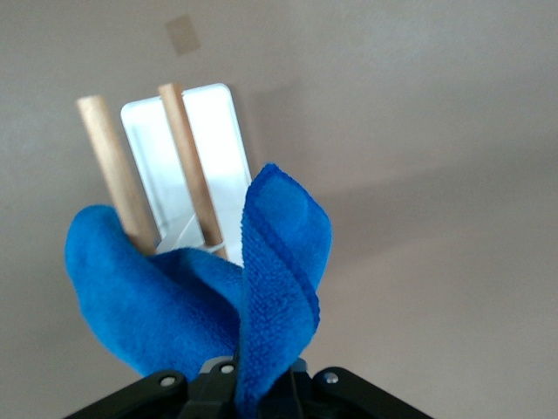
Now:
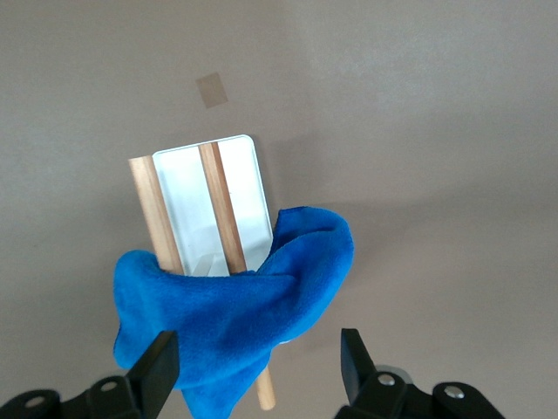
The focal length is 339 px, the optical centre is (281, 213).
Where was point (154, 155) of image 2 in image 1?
[123, 109]
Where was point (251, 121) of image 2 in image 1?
[227, 69]
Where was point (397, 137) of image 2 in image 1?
[386, 86]
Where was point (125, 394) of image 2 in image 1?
on the gripper
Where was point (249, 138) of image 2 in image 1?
[226, 88]
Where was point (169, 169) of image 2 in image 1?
[140, 124]
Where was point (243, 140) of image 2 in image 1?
[219, 90]
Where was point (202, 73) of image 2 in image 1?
[171, 15]
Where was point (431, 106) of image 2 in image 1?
[424, 50]
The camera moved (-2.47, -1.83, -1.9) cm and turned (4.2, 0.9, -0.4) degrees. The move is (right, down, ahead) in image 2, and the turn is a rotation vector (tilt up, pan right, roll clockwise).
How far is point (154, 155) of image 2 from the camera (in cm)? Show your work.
In image 1: (123, 109)
Lens distortion: small
Without the rotation = (123, 109) rotated by (-4.2, -0.9, 0.4) degrees = (120, 134)
Disparity in x = 120 − 154 = -34 px
Pixels from centre = 120 − 281 = -161 px
Depth = (focal length × move right − pixels from centre × move ahead) / disparity = (339 × (-2.47) − (-161) × (-1.9)) / (-34) = (-837.33 − 305.9) / (-34) = -1143.23 / (-34) = 33.6 cm
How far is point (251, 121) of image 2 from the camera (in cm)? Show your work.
In image 1: (227, 69)
Lens distortion: small
Without the rotation = (227, 69) rotated by (-4.2, -0.9, 0.4) degrees = (224, 97)
Disparity in x = 224 − 251 = -27 px
Pixels from centre = 224 − 281 = -57 px
Depth = (focal length × move right − pixels from centre × move ahead) / disparity = (339 × (-2.47) − (-57) × (-1.9)) / (-27) = (-837.33 − 108.3) / (-27) = -945.63 / (-27) = 35.0 cm
